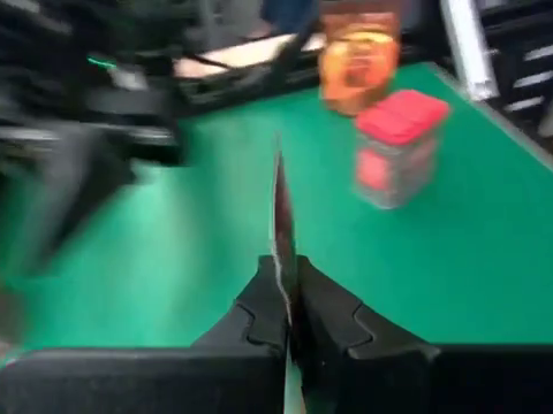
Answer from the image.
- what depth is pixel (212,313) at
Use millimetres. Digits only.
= 295
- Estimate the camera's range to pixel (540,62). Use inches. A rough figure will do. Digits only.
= 23
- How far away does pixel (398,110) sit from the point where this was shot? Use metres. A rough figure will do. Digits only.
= 0.32
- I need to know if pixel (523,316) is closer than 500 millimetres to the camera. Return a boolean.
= true
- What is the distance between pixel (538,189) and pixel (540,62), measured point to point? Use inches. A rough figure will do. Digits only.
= 13
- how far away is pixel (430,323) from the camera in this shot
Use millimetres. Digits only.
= 275
